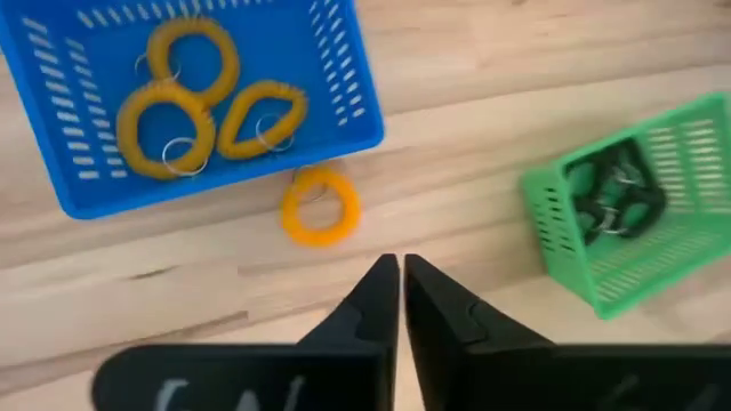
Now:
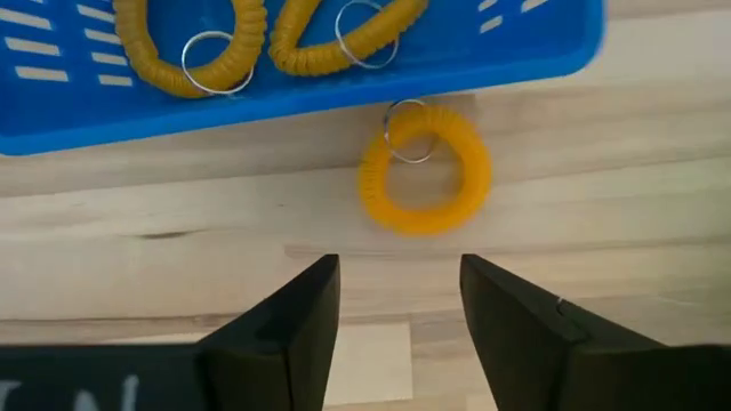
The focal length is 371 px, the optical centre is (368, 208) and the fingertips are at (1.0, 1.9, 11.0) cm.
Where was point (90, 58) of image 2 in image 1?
[107, 163]
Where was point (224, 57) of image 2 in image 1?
[189, 153]
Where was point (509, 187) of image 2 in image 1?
[372, 209]
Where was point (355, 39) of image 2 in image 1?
[268, 135]
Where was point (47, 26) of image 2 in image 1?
[86, 147]
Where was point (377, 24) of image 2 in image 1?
[280, 126]
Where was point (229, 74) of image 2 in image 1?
[193, 162]
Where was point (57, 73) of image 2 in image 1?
[94, 174]
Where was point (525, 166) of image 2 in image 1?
[379, 195]
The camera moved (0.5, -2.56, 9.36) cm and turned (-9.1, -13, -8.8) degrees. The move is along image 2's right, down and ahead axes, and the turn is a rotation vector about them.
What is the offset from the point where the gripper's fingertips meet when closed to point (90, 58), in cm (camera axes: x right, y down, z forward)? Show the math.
In image 1: (107, 163)
Lens distortion: small
Without the rotation = (107, 163) rotated by (9.1, 13, 8.8) degrees = (223, 80)
Parallax in x = 223 - 90 = 133 px
Pixels from centre = 223 - 368 = -145 px
Depth = (focal length * move right - pixels from centre * move ahead) / parallax = (371 * 0.5 - (-145) * 9.36) / 133 = (185.5 - (-1357.2)) / 133 = 1542.7 / 133 = 11.6 cm
Right of the camera = (x - centre x) * depth / focal length = (90 - 368) * 11.6 / 371 = -8.7 cm
Down from the camera = (y - centre y) * depth / focal length = (58 - 208) * 11.6 / 371 = -4.7 cm
From the fingertips = (right, down, depth) - fingertips = (-8.7, -4.7, 11.6) - (1.0, 1.9, 11.0) = (-9.7, -6.6, 0.6) cm
Between the fingers? no
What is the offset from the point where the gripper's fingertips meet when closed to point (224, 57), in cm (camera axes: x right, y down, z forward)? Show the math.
In image 1: (189, 153)
Lens distortion: small
Without the rotation = (189, 153) rotated by (9.1, 13, 8.8) degrees = (293, 78)
Parallax in x = 293 - 224 = 69 px
Pixels from centre = 293 - 368 = -75 px
Depth = (focal length * move right - pixels from centre * move ahead) / parallax = (371 * 0.5 - (-75) * 9.36) / 69 = (185.5 - (-702)) / 69 = 887.5 / 69 = 12.9 cm
Right of the camera = (x - centre x) * depth / focal length = (224 - 368) * 12.9 / 371 = -5.0 cm
Down from the camera = (y - centre y) * depth / focal length = (57 - 208) * 12.9 / 371 = -5.3 cm
From the fingertips = (right, down, depth) - fingertips = (-5.0, -5.3, 12.9) - (1.0, 1.9, 11.0) = (-6.0, -7.2, 1.9) cm
Between the fingers? no
